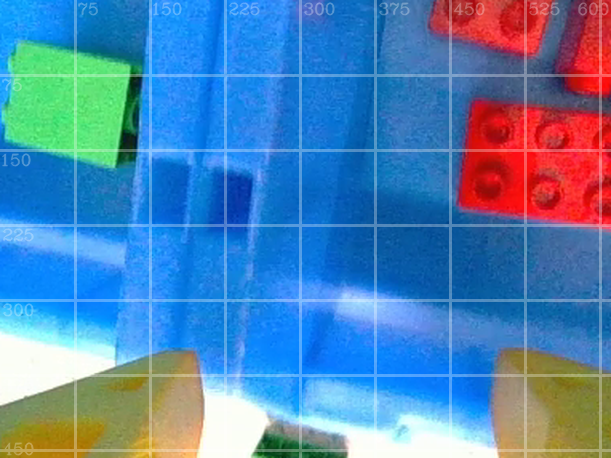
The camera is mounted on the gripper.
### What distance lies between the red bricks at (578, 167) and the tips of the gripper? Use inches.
About 4.2 inches.

